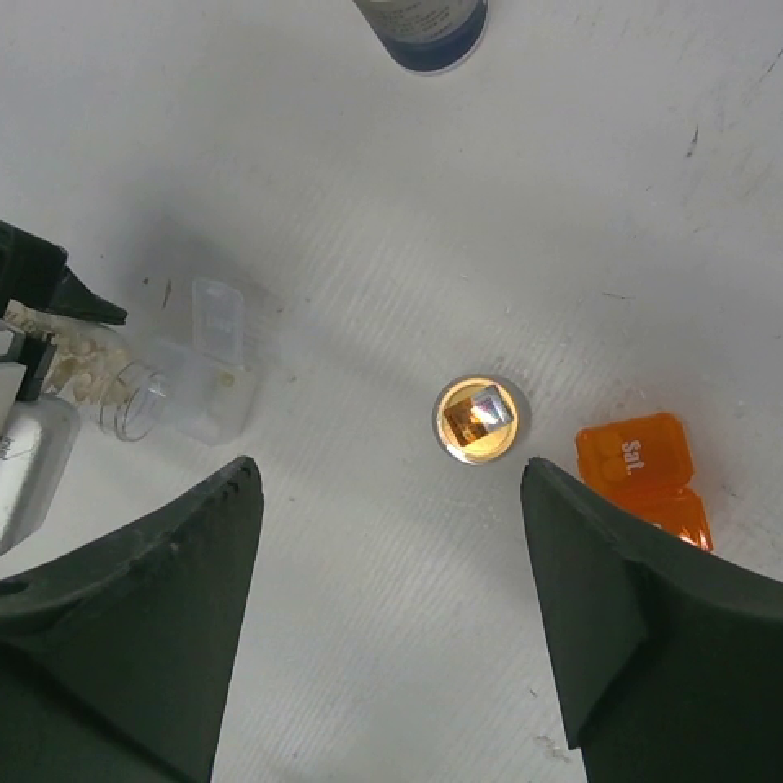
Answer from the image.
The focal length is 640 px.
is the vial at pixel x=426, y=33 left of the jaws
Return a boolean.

false

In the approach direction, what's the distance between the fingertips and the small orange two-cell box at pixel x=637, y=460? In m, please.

approximately 0.054 m

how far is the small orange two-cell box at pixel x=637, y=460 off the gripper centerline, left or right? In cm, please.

9.2 cm to the right

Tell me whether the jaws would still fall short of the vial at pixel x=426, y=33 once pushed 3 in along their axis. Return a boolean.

true

